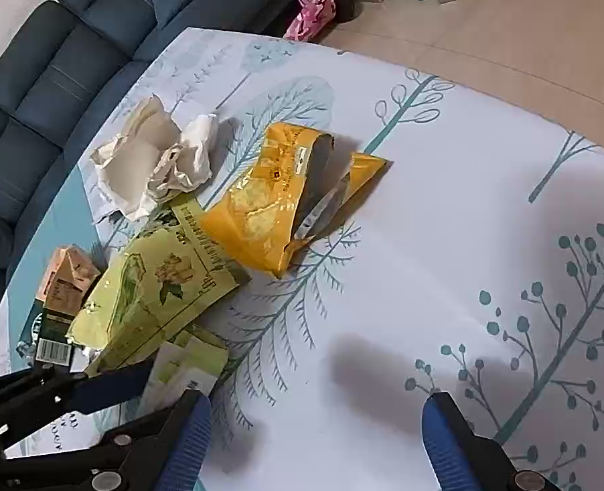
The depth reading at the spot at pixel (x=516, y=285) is 0.16 meters.
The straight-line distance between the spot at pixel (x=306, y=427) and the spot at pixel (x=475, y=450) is 0.12 meters.
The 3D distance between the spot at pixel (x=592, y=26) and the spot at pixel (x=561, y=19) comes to 0.13 meters.
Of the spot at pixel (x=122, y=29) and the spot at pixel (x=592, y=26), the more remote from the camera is the spot at pixel (x=122, y=29).
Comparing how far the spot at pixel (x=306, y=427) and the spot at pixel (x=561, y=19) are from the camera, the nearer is the spot at pixel (x=306, y=427).
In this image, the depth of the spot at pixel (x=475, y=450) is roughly 0.08 meters.
